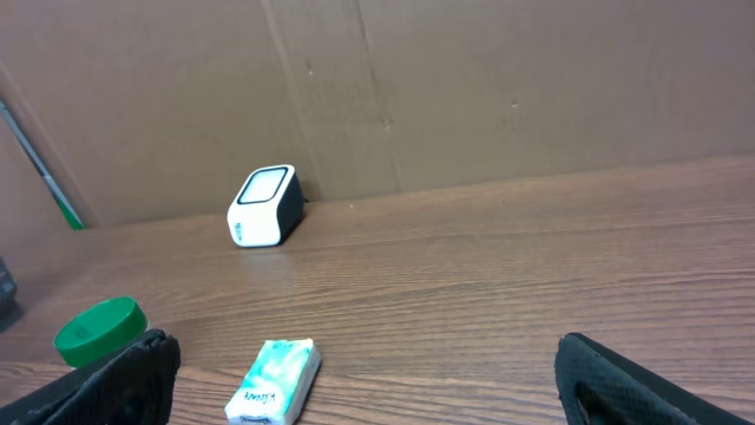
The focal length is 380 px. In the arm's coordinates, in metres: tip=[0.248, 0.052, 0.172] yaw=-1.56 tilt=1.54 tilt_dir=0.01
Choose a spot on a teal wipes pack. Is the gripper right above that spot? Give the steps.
Teal wipes pack: pixel (266, 401)
Spot straight below the gripper: below the picture
Offset right in the picture ≈ -0.121 m
Offset up in the picture ≈ 0.123 m
Picture right, in the arm's axes = (cos(yaw), sin(yaw)) = (cos(-1.56), sin(-1.56)) = (0.011, -1.000)
Picture up, in the arm's axes = (-sin(yaw), cos(yaw)) = (1.000, 0.011)
Move = offset right · picture right + offset up · picture up = -0.121 · (0.011, -1.000) + 0.123 · (1.000, 0.011) = (0.122, 0.122) m
Target = tip + move = (0.248, 0.052) + (0.122, 0.122) = (0.370, 0.174) m
Distance to move = √(0.122² + 0.122²) = 0.173 m
Lined up (within 0.02 m)? 0.173 ≥ 0.02, so no
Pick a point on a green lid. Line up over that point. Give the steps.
Green lid: pixel (111, 324)
Spot straight below the gripper: below the picture
Offset right in the picture ≈ -0.260 m
Offset up in the picture ≈ 0.183 m
Picture right, in the arm's axes = (cos(yaw), sin(yaw)) = (cos(-1.56), sin(-1.56)) = (0.011, -1.000)
Picture up, in the arm's axes = (-sin(yaw), cos(yaw)) = (1.000, 0.011)
Move = offset right · picture right + offset up · picture up = -0.260 · (0.011, -1.000) + 0.183 · (1.000, 0.011) = (0.180, 0.262) m
Target = tip + move = (0.248, 0.052) + (0.180, 0.262) = (0.428, 0.314) m
Distance to move = √(0.180² + 0.262²) = 0.318 m
Lined up already (within 0.02 m)? 0.318 ≥ 0.02, so no
